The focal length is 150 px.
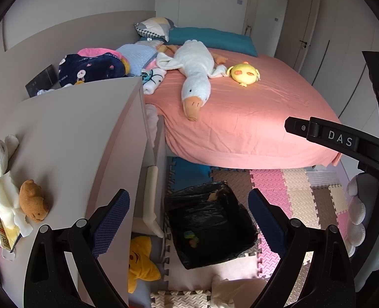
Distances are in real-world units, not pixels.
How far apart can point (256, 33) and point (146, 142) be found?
417.3cm

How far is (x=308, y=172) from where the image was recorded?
1054 millimetres

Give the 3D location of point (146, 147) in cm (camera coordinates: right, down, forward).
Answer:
(-12.2, -1.9, 42.7)

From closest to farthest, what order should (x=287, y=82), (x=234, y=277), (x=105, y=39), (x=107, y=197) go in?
1. (x=107, y=197)
2. (x=234, y=277)
3. (x=105, y=39)
4. (x=287, y=82)

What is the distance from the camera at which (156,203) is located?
52.9cm

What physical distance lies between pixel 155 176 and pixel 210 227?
1.539ft

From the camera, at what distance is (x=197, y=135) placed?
0.767 meters

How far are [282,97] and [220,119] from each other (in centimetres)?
55.9

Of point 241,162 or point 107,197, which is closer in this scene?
point 107,197

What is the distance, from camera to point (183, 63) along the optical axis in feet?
2.632

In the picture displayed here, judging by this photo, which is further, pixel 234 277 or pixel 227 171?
pixel 227 171

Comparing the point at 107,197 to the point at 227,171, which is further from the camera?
the point at 227,171

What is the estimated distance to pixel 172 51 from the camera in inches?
48.01

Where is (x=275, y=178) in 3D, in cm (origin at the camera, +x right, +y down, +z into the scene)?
(63.1, 18.4, 99.1)

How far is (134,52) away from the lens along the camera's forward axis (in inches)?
28.70

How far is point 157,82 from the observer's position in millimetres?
715

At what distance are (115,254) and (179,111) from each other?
61.8cm

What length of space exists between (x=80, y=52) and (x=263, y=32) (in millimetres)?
4100

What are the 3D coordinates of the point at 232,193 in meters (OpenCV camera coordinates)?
(0.198, 0.186, 0.685)

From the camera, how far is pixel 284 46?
6.666ft

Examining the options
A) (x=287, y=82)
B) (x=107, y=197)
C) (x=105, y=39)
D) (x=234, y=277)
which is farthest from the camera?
(x=287, y=82)

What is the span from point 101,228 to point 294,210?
1161 mm

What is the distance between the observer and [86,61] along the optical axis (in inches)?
15.66
